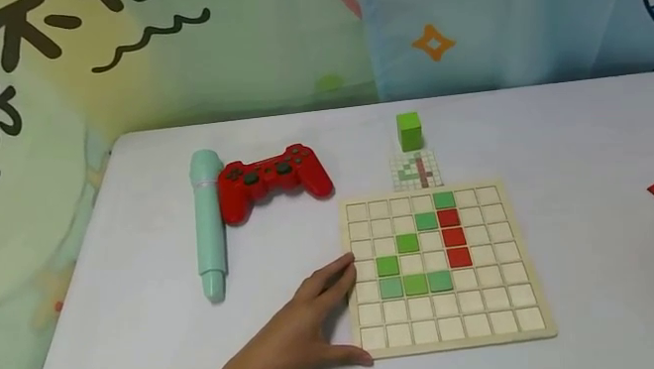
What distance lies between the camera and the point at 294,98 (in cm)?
79.4

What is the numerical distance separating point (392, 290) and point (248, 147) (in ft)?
1.049

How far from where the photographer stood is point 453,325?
0.558 meters

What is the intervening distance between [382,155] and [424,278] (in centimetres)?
20.5

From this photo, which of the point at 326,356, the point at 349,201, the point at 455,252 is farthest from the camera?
the point at 349,201

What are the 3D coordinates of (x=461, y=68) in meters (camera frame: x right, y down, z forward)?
(0.209, -0.200, 0.734)

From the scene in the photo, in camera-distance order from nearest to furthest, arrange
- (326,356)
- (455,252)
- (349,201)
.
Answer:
(326,356) → (455,252) → (349,201)

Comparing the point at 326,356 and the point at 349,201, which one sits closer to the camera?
the point at 326,356

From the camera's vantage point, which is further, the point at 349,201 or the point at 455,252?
the point at 349,201

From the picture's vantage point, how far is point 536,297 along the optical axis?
555 mm

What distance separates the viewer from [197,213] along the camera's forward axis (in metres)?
0.664

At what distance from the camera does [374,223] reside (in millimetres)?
643

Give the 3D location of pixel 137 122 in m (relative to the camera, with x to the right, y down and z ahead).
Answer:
(-0.306, -0.114, 0.801)

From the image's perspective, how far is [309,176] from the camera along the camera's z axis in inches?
26.24

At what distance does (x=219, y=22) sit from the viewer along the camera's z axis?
65.9 cm

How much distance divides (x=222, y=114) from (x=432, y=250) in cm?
43.0

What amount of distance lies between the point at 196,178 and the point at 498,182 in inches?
16.09

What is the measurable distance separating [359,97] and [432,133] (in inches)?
6.00

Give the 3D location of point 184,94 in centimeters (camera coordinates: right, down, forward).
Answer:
(-22.5, -15.9, 77.4)

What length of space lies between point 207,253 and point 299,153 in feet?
0.610

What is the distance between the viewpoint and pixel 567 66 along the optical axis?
29.32 inches

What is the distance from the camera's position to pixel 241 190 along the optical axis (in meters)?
0.655
